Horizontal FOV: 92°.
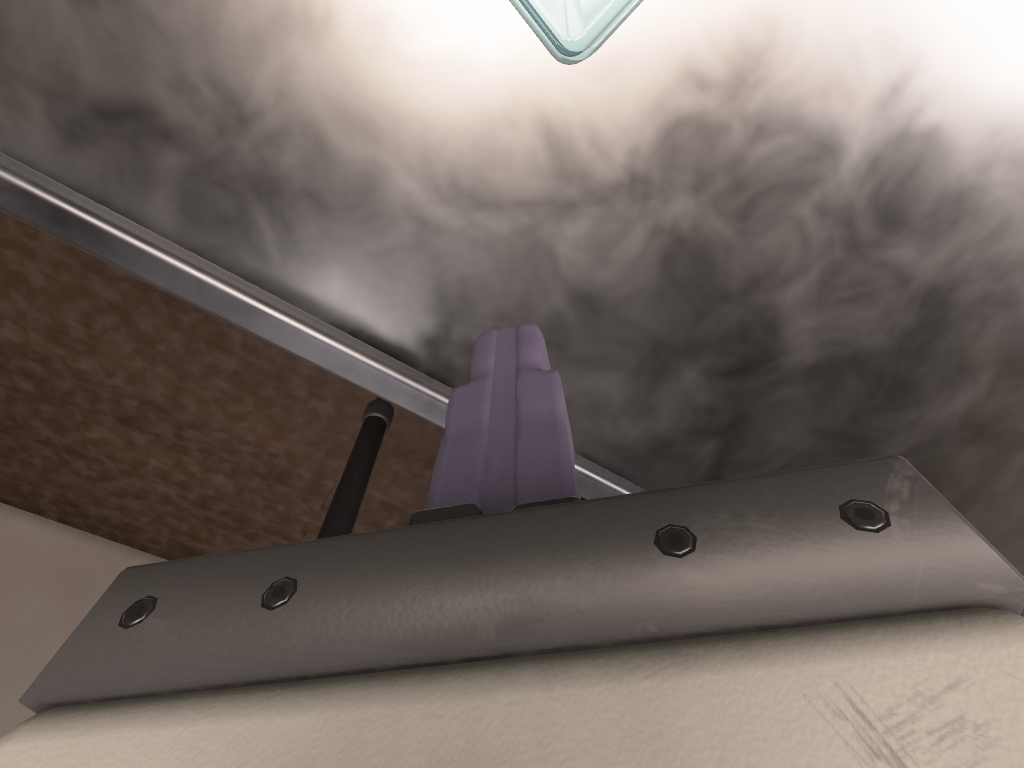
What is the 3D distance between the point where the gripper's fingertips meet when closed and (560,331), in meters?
0.189

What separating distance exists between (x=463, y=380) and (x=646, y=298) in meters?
0.139

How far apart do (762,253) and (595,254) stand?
4.09 inches

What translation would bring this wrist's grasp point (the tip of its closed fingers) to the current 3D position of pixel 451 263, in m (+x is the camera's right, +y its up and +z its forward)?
(-0.039, 0.068, 0.159)

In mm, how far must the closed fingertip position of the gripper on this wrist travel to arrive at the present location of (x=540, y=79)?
185

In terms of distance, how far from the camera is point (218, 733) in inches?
1.94

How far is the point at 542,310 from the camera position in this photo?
1.077 ft

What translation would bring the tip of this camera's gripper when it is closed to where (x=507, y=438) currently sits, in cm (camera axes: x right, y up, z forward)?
(-0.1, -2.0, -5.0)

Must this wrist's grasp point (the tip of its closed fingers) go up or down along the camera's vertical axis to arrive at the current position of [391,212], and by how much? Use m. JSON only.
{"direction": "up", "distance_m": 0.094}

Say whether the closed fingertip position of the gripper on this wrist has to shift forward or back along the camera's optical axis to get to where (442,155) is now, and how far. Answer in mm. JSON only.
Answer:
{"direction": "forward", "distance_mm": 125}

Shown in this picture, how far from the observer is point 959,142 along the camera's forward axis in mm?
272

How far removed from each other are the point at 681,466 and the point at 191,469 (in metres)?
1.556

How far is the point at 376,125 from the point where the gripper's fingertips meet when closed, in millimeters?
193

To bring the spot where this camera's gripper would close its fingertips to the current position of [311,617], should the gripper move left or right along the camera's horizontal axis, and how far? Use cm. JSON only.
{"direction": "left", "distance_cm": 2.5}

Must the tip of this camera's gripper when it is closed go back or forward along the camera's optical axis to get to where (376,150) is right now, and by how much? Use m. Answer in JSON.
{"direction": "forward", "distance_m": 0.124}

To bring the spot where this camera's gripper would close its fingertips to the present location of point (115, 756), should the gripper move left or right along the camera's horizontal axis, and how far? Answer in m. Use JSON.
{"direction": "left", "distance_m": 0.041}

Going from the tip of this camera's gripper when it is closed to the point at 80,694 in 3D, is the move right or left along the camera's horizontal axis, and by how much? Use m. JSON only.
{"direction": "left", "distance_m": 0.051}

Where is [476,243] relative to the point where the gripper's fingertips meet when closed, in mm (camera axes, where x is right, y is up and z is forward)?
(-23, 78, 152)

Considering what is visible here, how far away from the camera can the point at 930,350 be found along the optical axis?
13.47 inches

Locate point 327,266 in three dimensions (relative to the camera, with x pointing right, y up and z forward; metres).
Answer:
(-0.118, 0.075, 0.313)
